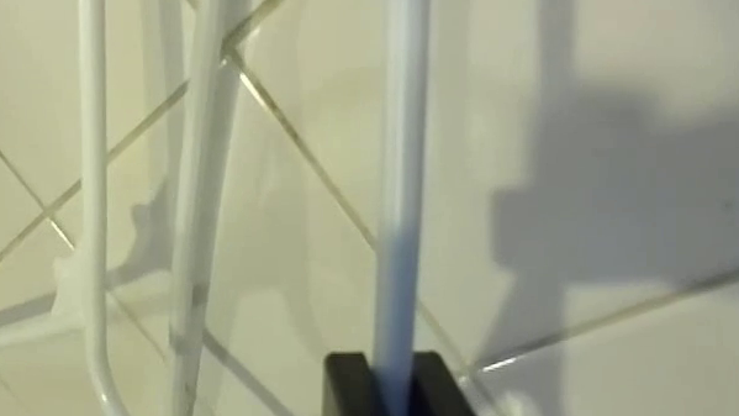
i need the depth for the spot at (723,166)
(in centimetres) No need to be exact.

21 centimetres or so.

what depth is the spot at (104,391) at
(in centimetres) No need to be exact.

Maybe 36 centimetres.

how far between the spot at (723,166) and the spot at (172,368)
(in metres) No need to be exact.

Somewhere around 0.20 metres.

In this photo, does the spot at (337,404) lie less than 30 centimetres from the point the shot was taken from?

Yes.

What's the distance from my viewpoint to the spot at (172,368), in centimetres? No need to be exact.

That's 33 centimetres.

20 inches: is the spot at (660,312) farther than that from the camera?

No.

